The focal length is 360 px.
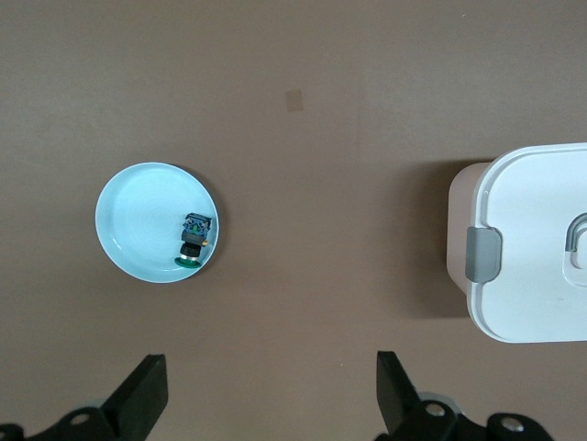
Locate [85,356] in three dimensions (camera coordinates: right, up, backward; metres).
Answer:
(-0.358, -0.225, -0.598)

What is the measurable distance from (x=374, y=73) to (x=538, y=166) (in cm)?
25.0

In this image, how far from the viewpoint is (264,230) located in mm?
555

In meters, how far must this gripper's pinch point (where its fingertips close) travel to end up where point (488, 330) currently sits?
0.365

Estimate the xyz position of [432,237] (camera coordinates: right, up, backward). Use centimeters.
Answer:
(21.4, -2.1, -55.9)

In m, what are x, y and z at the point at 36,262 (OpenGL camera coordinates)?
(-0.416, -0.061, -0.563)

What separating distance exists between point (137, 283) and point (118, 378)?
181 mm

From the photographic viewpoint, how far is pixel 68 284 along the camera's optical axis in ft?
1.874

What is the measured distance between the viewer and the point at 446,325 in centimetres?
59.0

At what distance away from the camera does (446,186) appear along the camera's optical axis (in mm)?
543

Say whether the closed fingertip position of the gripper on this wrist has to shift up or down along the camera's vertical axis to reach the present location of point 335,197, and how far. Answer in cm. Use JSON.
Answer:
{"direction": "up", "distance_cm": 10.3}

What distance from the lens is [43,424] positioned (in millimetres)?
623

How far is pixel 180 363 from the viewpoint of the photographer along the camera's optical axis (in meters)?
0.601

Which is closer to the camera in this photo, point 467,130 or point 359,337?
point 467,130

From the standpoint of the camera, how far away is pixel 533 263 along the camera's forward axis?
0.409 metres

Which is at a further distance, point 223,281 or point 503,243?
point 223,281

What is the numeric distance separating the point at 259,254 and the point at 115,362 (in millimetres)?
315

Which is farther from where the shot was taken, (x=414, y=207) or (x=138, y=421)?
(x=414, y=207)

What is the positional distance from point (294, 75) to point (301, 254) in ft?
0.871

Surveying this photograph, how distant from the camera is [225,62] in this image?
0.504 metres

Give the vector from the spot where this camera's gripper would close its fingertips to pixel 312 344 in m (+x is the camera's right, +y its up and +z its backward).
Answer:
(0.037, -0.140, -0.432)

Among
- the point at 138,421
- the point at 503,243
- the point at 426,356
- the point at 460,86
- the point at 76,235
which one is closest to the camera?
the point at 138,421

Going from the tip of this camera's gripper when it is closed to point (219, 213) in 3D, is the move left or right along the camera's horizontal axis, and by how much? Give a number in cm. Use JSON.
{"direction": "left", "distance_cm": 10.8}

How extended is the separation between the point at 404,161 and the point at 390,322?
0.861ft

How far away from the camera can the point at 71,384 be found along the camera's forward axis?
608 mm

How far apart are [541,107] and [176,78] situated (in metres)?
0.535

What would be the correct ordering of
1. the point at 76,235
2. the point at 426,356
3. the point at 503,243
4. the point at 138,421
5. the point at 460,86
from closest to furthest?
1. the point at 138,421
2. the point at 503,243
3. the point at 460,86
4. the point at 76,235
5. the point at 426,356
